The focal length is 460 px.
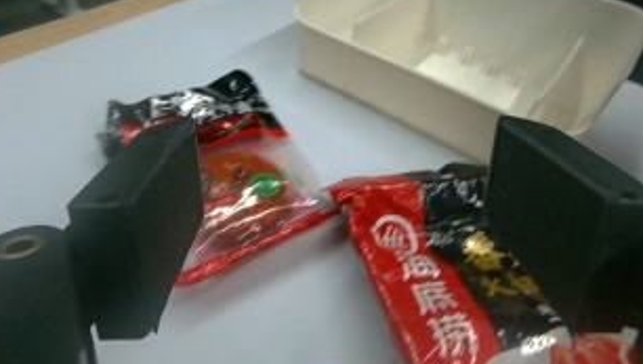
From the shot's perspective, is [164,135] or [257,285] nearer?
[164,135]

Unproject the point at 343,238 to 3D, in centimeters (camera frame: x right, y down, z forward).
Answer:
(1.3, 3.2, 26.5)

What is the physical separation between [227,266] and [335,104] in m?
0.17

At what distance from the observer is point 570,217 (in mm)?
79

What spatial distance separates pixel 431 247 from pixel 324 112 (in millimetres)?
146

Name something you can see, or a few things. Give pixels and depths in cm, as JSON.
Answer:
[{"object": "big packet", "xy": [440, 291], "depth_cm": 21.2}, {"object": "small packet", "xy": [223, 182], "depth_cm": 25.4}]

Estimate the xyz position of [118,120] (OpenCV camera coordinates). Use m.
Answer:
(-0.129, -0.039, 0.288)

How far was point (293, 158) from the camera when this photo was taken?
29.9cm

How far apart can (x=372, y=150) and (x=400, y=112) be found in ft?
0.13

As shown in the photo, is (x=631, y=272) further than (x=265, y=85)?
No

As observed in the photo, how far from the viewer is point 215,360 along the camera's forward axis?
206mm

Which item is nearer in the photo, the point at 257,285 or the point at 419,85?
the point at 257,285

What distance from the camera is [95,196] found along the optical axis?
71 mm

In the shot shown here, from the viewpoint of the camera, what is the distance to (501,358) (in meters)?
0.19

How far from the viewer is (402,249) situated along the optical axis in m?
0.24

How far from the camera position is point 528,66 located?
0.39 metres

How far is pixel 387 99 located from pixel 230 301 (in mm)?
188

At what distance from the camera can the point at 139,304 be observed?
7.6cm
